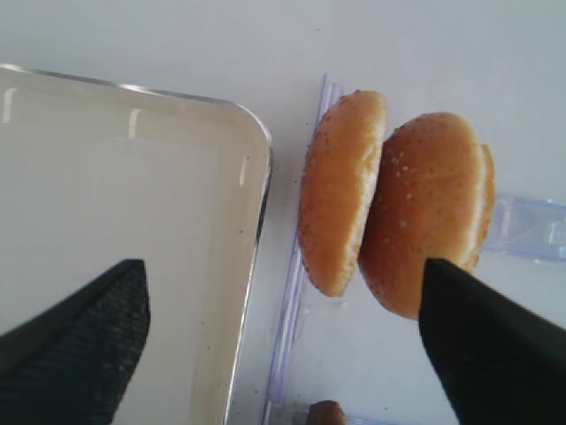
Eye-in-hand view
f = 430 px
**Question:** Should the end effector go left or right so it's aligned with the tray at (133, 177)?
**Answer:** left

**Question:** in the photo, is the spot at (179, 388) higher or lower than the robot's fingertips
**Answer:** lower

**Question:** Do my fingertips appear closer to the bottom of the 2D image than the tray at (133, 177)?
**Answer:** yes

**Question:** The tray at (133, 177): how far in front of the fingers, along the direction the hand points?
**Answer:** 13.5 centimetres

